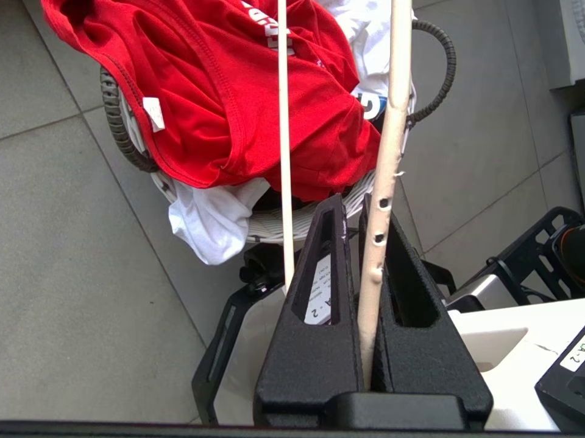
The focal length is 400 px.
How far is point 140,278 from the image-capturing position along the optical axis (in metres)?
0.737

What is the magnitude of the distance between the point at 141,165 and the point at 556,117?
1.488 meters

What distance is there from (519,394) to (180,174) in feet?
1.068

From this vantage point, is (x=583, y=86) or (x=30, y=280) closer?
(x=30, y=280)

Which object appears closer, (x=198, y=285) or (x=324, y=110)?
(x=324, y=110)

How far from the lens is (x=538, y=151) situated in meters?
1.320

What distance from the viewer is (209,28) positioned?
0.381 m

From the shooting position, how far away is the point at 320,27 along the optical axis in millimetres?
454

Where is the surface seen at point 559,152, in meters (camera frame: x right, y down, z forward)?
(0.977, -0.245, 1.389)

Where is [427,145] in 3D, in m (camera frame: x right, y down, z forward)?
(0.366, -0.201, 1.059)

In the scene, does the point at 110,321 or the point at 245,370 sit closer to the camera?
the point at 245,370

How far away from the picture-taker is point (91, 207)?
690 mm

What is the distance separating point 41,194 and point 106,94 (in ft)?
1.390

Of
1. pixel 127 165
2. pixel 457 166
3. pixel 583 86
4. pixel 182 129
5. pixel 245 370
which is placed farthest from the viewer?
pixel 583 86

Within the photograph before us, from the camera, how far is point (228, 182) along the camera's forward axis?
36.8 centimetres

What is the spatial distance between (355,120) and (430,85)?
2.385 ft

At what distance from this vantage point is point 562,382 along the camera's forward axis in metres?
0.249

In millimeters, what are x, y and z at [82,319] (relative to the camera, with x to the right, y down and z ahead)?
(-361, 173, 699)

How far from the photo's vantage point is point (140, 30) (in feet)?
1.191

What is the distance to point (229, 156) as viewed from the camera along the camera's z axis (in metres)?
0.353

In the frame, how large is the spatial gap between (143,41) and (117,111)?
82 millimetres

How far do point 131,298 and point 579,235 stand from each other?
2.457ft

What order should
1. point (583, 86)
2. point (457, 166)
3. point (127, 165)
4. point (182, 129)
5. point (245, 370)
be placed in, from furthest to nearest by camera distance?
point (583, 86) > point (457, 166) > point (127, 165) > point (245, 370) > point (182, 129)
